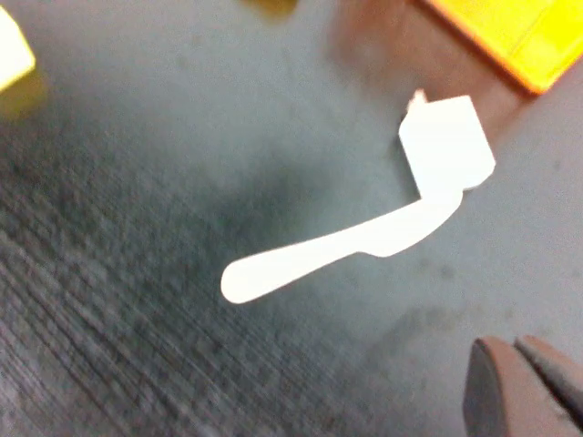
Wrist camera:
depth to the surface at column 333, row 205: 39 cm
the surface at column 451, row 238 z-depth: 39 cm
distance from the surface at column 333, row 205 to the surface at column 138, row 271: 14 cm
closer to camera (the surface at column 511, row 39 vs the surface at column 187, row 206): the surface at column 187, row 206
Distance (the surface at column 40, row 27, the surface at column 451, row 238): 33 cm
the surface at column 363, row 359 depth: 36 cm
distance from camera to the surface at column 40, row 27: 40 cm
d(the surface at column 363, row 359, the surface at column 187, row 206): 15 cm
